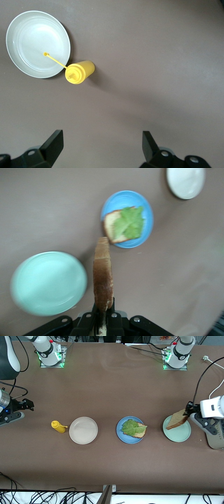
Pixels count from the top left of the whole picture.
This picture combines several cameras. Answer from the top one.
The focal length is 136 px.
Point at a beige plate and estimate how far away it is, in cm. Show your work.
Location: (37, 44)
Opposite edges: (9, 25), (66, 63)
Size in the image = sqrt((66 - 9)^2 + (63 - 25)^2) = 69 px
Actual size: about 19.8 cm
Depth = focal length * actual size / size in the image = 136 * 19.8 / 69 = 39.0 cm
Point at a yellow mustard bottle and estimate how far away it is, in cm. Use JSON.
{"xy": [79, 71], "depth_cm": 30.5}
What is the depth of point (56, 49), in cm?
43.0
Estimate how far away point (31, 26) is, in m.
0.41
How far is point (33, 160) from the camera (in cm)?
9.6
